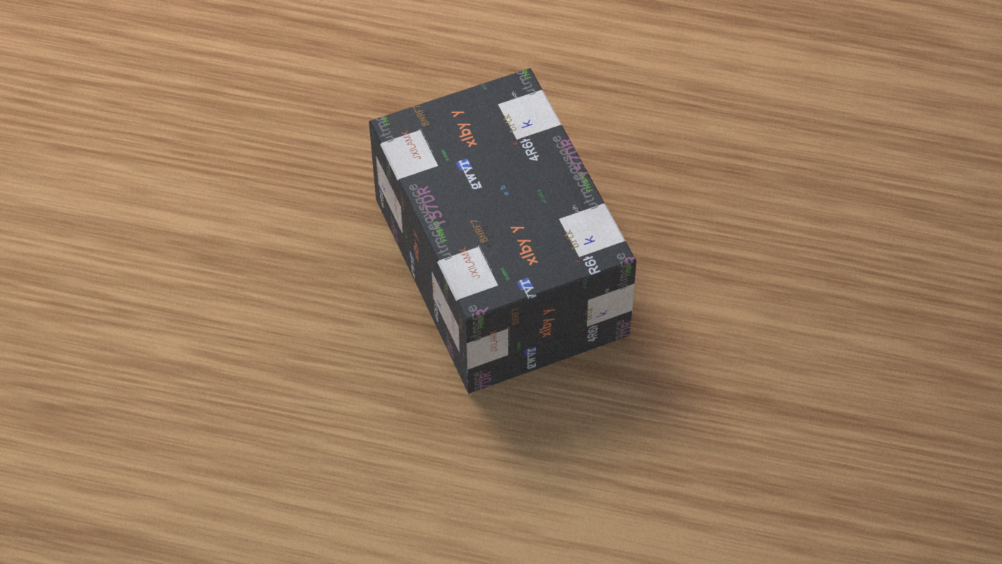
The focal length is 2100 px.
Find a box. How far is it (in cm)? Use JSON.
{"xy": [502, 229], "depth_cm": 91.3}
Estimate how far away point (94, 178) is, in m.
1.006
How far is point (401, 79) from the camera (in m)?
1.040
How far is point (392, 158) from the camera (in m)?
0.935
